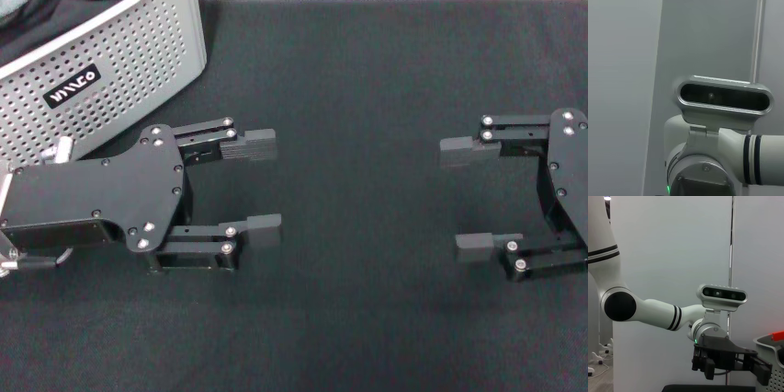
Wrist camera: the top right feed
The point at 671,56 appears at a camera distance of 1.01m.
Seen from the camera, the point at 652,10 lies at a depth of 0.93m.
From where the picture was taken, the point at 597,52 is about 0.90m away.
In the real scene, the point at 765,72 and the point at 614,174 are separated by 0.71m, point to point.
The camera depth at the point at 614,174 is 0.89m.
The distance between the lens and the point at 765,72 is 1.47m.
The 3D distance between the point at 597,52 and the point at 620,44 comes to 0.05m.
